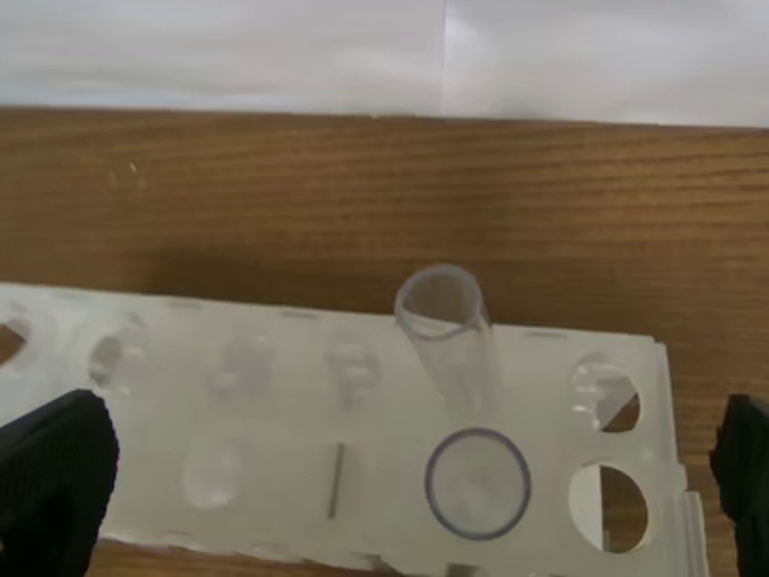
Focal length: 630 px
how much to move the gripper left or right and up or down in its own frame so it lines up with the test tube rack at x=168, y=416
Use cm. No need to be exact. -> The gripper should go 6 cm left and 4 cm down.
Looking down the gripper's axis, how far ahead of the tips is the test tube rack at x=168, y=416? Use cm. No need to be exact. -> About 4 cm, forward only.
